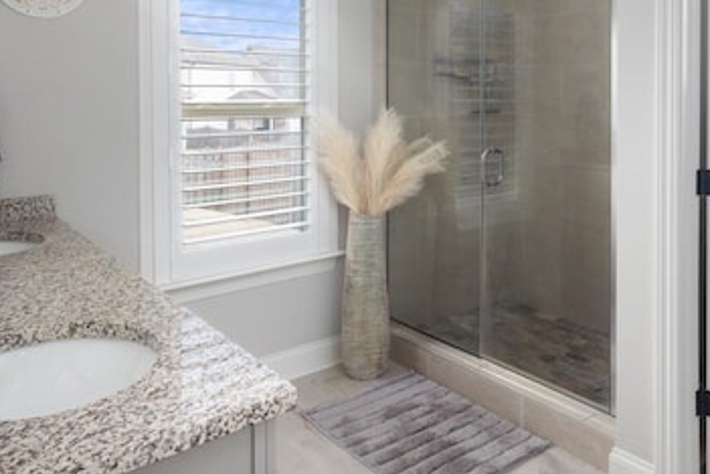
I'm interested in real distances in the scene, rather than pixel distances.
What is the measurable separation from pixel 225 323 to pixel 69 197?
2.84 ft

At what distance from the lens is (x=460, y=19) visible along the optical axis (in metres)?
3.11

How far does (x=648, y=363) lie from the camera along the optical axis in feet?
6.98

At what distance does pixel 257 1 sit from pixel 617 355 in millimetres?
2143

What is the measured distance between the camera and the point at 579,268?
2.86 meters

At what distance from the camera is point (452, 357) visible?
10.3ft

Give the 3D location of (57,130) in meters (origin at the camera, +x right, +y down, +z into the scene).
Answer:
(-1.10, -0.41, 2.71)

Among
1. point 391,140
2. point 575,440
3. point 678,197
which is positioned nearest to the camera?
point 678,197

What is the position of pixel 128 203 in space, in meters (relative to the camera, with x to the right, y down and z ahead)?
(-0.90, -0.14, 2.89)

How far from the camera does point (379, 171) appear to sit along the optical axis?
10.4 ft

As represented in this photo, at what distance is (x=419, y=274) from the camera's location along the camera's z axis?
353cm

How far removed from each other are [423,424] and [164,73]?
1.79 metres

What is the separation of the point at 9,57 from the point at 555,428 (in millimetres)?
2441

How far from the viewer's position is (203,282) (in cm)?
310

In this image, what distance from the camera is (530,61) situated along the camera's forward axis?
9.56ft

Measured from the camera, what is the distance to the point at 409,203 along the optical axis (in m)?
3.52

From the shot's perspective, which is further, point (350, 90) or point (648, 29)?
point (350, 90)

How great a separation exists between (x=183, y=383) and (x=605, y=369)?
193 cm

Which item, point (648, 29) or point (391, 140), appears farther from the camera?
point (391, 140)

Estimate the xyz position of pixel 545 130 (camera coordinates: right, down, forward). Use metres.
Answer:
(0.86, -0.48, 2.92)

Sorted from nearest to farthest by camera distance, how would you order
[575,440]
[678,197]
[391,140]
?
[678,197] < [575,440] < [391,140]

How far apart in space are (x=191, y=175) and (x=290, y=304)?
79cm
